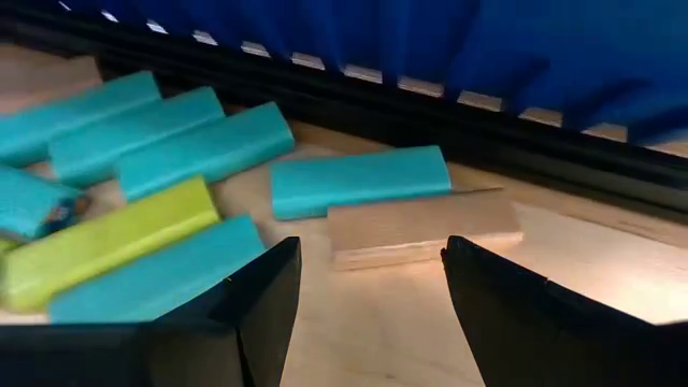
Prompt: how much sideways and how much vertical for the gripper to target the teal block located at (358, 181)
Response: left by 4 millimetres; up by 11 millimetres

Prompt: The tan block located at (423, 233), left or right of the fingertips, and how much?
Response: right by 19 millimetres

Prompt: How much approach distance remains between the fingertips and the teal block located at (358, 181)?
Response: approx. 40 millimetres

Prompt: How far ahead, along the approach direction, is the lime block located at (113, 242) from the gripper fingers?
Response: approx. 18 millimetres

